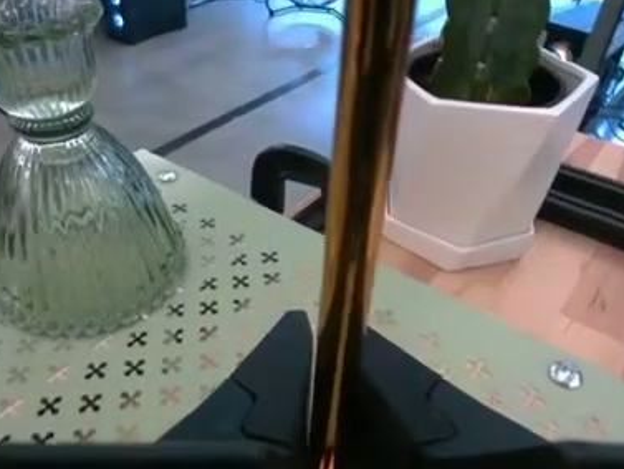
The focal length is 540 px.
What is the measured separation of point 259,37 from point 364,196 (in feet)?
12.52

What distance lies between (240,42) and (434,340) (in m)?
3.66

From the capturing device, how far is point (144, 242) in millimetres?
179

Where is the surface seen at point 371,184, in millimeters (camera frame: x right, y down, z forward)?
(6, -5, 58)

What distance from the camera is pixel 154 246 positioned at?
0.599 feet

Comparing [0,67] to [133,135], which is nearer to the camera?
[0,67]

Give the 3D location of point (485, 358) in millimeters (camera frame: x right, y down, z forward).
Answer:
(53, 38, 168)

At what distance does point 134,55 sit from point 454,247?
10.983ft

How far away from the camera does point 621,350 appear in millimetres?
384

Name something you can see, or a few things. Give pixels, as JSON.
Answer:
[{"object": "gold candle stick holder", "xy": [364, 141]}, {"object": "green glass holder", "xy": [62, 191]}]

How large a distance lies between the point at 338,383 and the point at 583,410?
0.11 metres

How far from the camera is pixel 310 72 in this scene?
315.3 cm

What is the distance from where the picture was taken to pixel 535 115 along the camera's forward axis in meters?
0.35

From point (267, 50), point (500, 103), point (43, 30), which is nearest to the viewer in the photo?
point (43, 30)

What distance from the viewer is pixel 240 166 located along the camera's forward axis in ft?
7.52

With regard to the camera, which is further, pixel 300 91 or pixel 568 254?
pixel 300 91

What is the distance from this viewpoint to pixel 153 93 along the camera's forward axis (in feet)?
9.43

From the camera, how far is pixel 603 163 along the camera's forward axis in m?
0.58
